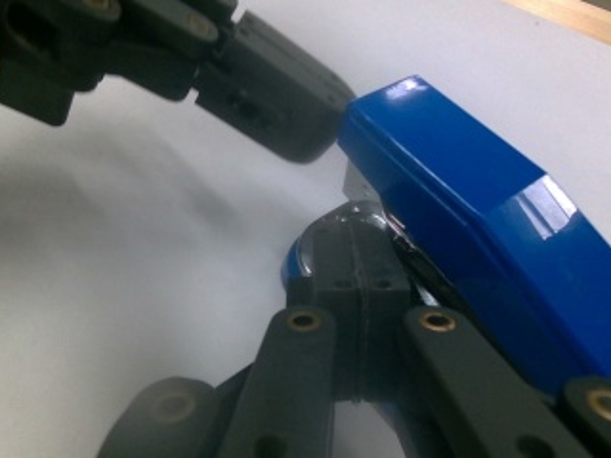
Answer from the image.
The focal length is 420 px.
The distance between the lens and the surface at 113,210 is 6 inches.
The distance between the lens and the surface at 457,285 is 3 inches.
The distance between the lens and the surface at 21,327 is 5 inches.
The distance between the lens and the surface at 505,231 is 3 inches.
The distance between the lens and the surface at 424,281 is 3 inches.
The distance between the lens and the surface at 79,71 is 3 inches.
